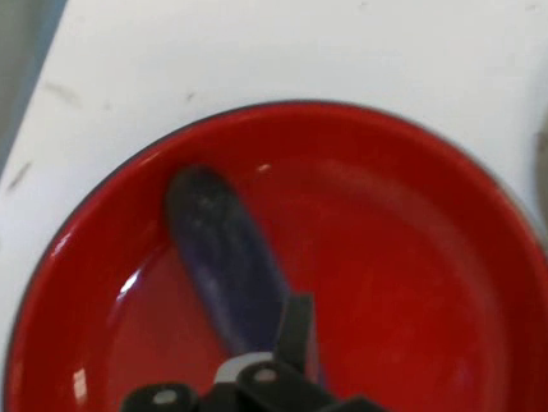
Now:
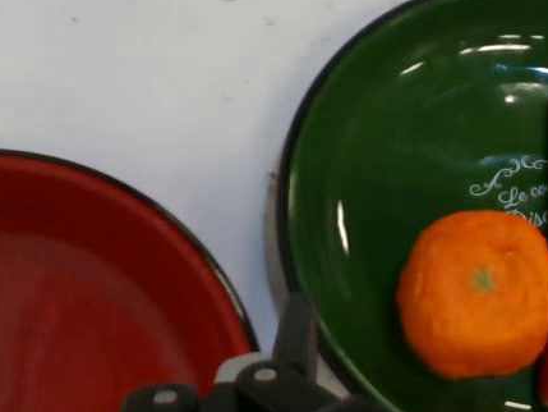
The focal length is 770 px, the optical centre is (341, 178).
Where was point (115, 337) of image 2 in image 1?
[418, 257]
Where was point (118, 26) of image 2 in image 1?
[400, 9]
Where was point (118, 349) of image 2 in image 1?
[421, 267]
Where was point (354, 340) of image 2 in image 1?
out of view
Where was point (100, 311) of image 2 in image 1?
[404, 236]
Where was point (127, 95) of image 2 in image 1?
[412, 65]
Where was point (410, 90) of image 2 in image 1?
out of view
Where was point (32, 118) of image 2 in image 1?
[336, 82]
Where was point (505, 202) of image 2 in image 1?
out of view
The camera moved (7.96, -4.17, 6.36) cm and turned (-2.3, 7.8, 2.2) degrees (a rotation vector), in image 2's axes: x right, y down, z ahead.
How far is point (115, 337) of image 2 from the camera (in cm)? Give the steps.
Match in image 1: (418, 257)
Lens distortion: small
With the camera's turn undone = (418, 257) rotated by (2.3, -7.8, -2.2) degrees = (315, 225)
Disparity in x = 315 − 115 = 200 px
Pixels from centre = 315 − 341 = -26 px
Depth = (focal length × move right − pixels from centre × move ahead) / disparity = (770 × 7.96 − (-26) × 6.36) / 200 = (6129.2 − (-165.36)) / 200 = 6294.56 / 200 = 31.5 cm
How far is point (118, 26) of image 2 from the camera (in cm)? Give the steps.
Match in image 1: (400, 9)
Lens distortion: small
With the camera's turn undone = (400, 9) rotated by (2.3, -7.8, -2.2) degrees = (288, -24)
Disparity in x = 288 − 118 = 170 px
Pixels from centre = 288 − 341 = -53 px
Depth = (focal length × move right − pixels from centre × move ahead) / disparity = (770 × 7.96 − (-53) × 6.36) / 170 = (6129.2 − (-337.08)) / 170 = 6466.28 / 170 = 38.0 cm
